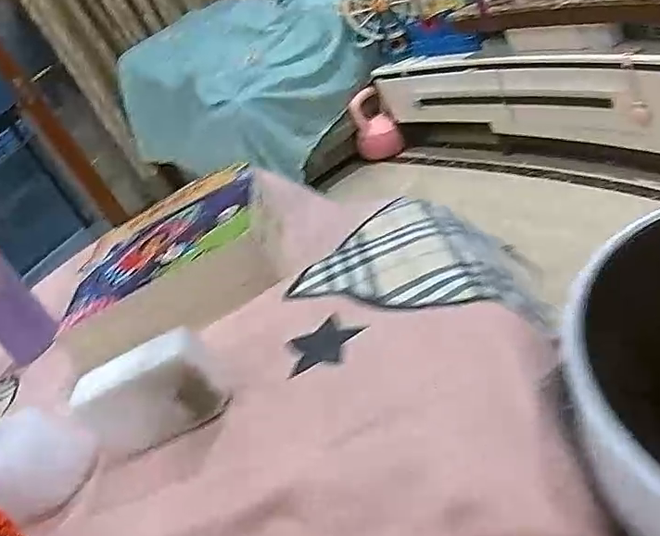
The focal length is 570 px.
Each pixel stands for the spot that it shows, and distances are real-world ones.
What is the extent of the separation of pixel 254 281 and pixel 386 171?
5.285 feet

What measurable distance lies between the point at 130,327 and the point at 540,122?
1350 millimetres

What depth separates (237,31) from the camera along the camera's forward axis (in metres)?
2.117

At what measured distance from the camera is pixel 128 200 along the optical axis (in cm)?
278.3

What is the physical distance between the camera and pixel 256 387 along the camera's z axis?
305 mm

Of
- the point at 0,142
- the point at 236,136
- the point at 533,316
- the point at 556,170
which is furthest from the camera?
the point at 0,142

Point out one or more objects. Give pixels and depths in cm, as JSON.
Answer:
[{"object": "dark grey star", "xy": [325, 344], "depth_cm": 30.9}]

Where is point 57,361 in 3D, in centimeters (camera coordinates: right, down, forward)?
(-25.9, 7.9, 49.5)

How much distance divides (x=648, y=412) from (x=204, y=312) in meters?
0.294

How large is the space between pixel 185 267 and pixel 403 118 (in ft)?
5.473

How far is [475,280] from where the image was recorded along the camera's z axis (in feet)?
0.983

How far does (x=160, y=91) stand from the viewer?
2.197 m

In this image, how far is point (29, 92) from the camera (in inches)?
95.15

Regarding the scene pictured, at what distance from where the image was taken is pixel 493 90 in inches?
60.06

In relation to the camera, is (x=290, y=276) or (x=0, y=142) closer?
(x=290, y=276)

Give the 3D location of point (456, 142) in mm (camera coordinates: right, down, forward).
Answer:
(412, -430, 1829)

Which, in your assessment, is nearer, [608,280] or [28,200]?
[608,280]

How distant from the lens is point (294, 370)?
0.302 m
